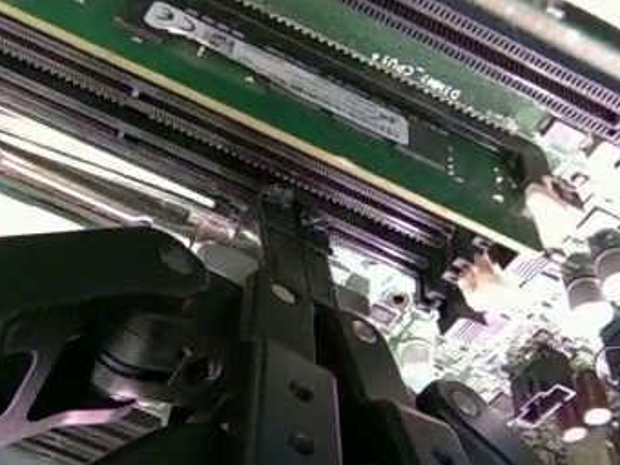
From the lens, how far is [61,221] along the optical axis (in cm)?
15.8

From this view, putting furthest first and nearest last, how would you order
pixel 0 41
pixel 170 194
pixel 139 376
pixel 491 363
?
pixel 491 363, pixel 170 194, pixel 0 41, pixel 139 376

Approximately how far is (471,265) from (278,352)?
64 millimetres

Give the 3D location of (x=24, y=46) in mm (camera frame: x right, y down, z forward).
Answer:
(-55, -36, 137)

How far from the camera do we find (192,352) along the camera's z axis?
0.107m

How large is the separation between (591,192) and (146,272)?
0.308 ft

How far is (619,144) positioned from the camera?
0.134 m

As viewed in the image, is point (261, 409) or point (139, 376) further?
point (139, 376)

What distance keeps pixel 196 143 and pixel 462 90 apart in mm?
53

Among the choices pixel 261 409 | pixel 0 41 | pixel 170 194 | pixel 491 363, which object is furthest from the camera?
pixel 491 363

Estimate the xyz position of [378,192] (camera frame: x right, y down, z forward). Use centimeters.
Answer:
(1.3, -0.8, 14.9)

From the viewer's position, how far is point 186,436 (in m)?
0.082

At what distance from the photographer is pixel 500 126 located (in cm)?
14.4

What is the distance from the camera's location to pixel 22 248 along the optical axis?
0.093 metres

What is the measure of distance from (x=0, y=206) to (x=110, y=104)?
0.036m

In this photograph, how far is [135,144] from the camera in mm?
149

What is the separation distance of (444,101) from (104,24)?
0.213ft

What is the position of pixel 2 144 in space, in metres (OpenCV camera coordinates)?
(-0.066, -0.019, 0.151)

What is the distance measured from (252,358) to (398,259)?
0.073m

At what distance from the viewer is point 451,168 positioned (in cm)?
12.7

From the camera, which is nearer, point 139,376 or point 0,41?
point 139,376

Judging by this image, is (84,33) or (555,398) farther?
(555,398)

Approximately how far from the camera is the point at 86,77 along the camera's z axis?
140 mm
